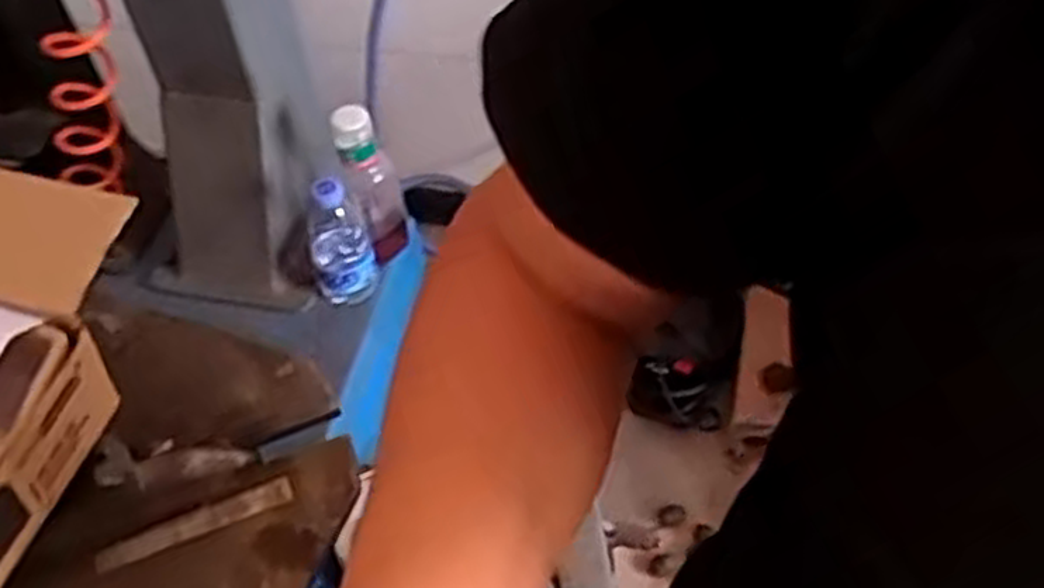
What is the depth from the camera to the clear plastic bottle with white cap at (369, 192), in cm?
113.2
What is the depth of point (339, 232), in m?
1.11
